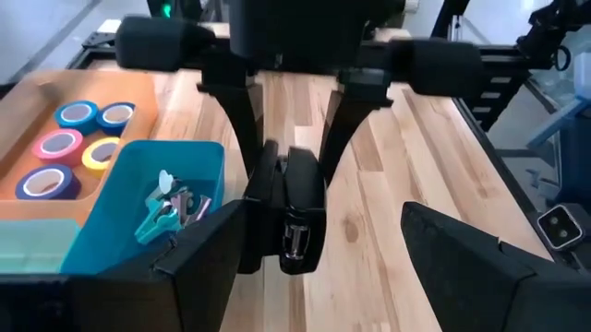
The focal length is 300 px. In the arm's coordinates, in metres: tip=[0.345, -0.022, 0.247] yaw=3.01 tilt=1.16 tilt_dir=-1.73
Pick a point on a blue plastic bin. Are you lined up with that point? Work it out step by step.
Blue plastic bin: at (35, 240)
Going straight down, the gripper lands at: (324, 226)
Offset right in the picture ≈ -0.294 m
Offset up in the picture ≈ 0.118 m, after correcting for the viewing angle (in raw pixels, the point is below the landing spot)
Picture right, in the arm's axes = (cos(yaw), sin(yaw)) = (cos(3.01), sin(3.01)) = (-0.991, 0.131)
Picture up, in the arm's axes = (-sin(yaw), cos(yaw)) = (-0.131, -0.991)
Move = offset right × picture right + offset up × picture up = -0.294 × (-0.991, 0.131) + 0.118 × (-0.131, -0.991) = (0.276, -0.155) m
New position = tip + move = (0.345, -0.022) + (0.276, -0.155) = (0.621, -0.177) m
Length of the move = √(0.276² + (-0.155)²) = 0.317 m
Lined up (within 0.02 m)? 0.317 ≥ 0.02, so no
